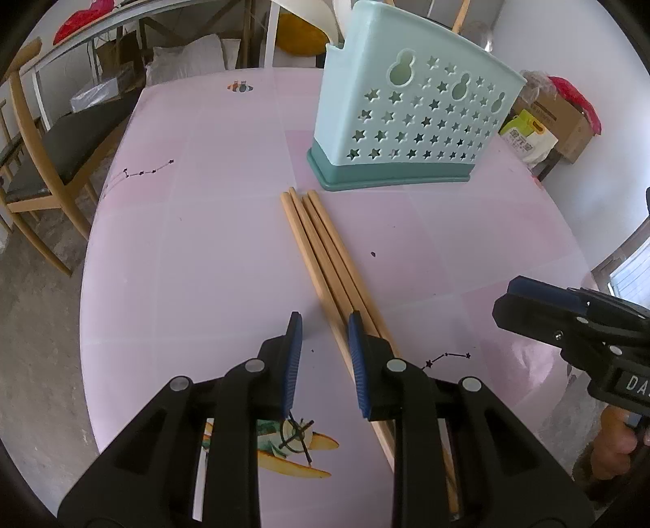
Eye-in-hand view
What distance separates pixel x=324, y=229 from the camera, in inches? 6.5
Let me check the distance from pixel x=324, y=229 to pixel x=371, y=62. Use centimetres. 11.1
